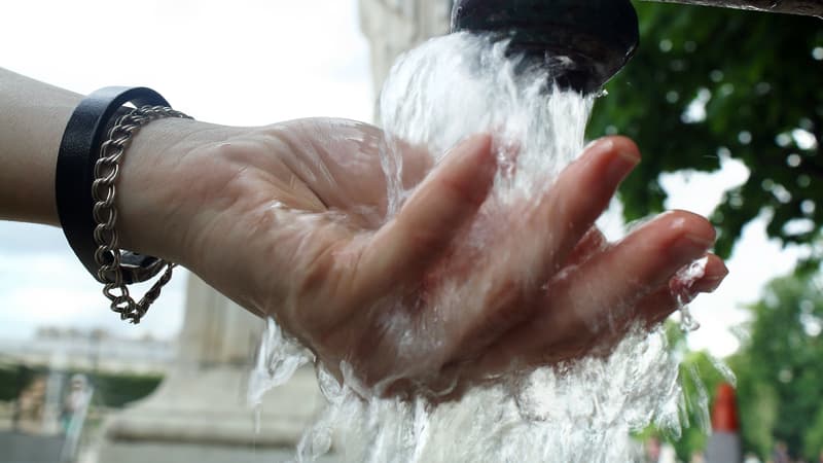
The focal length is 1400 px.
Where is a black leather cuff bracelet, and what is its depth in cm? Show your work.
Location: (83, 175)
Endpoints: (96, 278), (98, 91)
Apparent span = sqrt((98 - 96)^2 + (278 - 91)^2) = 187 px
True span ≈ 6.6 cm
Distance from the camera = focal length * true span / apparent span = 1400 * 6.6 / 187 = 49.4 cm
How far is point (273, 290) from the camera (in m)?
0.441
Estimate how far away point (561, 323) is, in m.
0.425
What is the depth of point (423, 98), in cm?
49.3
